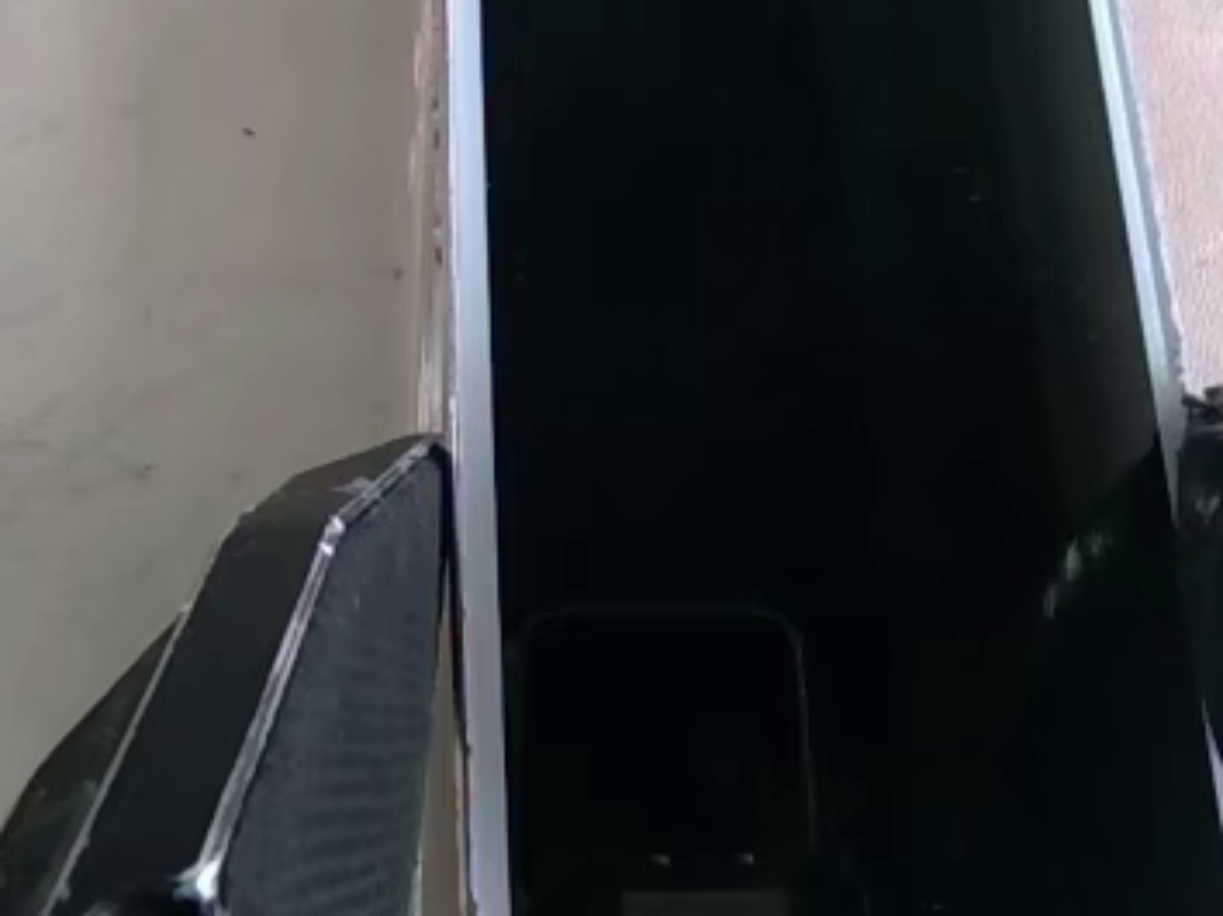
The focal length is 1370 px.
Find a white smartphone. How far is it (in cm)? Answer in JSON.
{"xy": [861, 883], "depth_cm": 9.4}
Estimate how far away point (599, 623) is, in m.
0.098
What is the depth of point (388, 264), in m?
0.115
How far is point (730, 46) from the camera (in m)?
0.113
